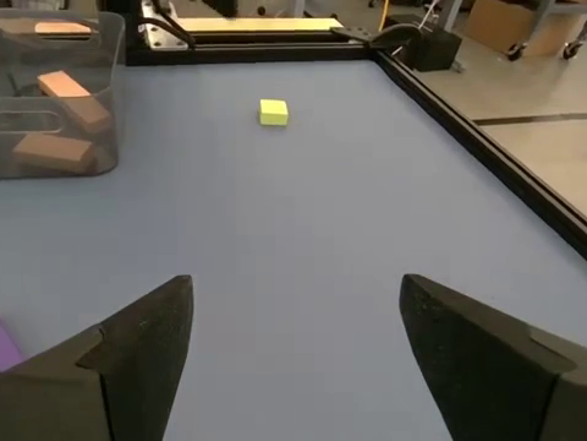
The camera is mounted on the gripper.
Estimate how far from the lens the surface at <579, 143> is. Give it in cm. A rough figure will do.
234 centimetres

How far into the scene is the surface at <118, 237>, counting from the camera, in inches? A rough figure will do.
11 inches

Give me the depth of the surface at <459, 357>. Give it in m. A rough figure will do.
0.08 metres

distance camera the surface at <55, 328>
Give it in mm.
232 millimetres

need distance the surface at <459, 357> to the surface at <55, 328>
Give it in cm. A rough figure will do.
24 centimetres

